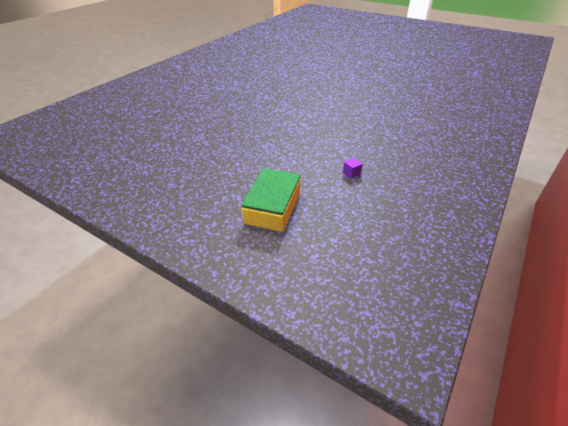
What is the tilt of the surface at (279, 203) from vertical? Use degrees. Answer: 90
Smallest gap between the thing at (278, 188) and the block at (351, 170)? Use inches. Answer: 3.9
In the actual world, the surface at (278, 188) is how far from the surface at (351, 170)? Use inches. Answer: 5.9
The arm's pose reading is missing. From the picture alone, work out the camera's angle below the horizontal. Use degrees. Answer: 41
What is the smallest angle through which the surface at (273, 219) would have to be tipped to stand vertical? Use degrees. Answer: 1
